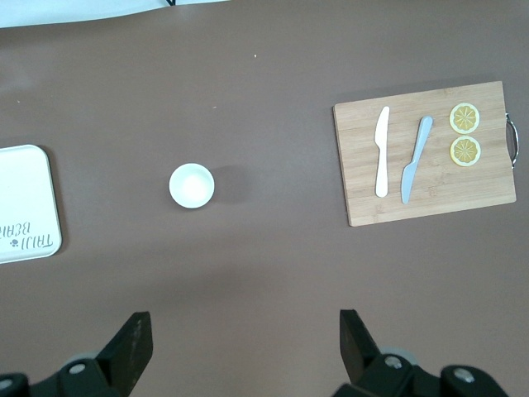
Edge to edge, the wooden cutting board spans 0.329m.
